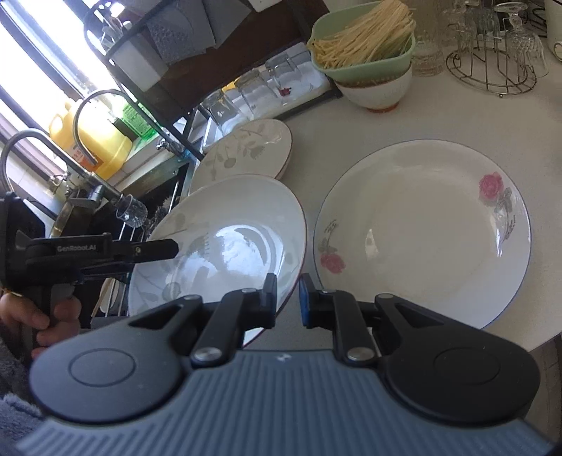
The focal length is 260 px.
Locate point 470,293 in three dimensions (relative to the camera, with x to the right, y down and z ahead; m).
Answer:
(0.150, 0.062, 0.164)

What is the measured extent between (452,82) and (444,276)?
31.0 centimetres

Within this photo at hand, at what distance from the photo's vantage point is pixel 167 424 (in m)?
0.031

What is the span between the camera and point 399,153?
245 mm

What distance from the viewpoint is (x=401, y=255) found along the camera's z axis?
0.219 metres

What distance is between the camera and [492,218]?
0.182 meters

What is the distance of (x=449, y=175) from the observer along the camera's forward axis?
223mm

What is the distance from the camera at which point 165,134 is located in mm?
520

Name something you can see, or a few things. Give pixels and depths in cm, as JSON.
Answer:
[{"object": "rose plate", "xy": [425, 228], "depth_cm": 22.0}]

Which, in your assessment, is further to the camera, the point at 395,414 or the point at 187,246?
the point at 187,246

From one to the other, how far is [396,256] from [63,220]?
1032mm

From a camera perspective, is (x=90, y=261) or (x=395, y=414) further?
(x=90, y=261)

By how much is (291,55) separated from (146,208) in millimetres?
490

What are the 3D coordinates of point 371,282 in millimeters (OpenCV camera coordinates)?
(77, 58, 218)

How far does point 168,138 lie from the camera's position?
1.734ft

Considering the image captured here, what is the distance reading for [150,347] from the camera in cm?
5.3

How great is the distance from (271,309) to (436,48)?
433mm
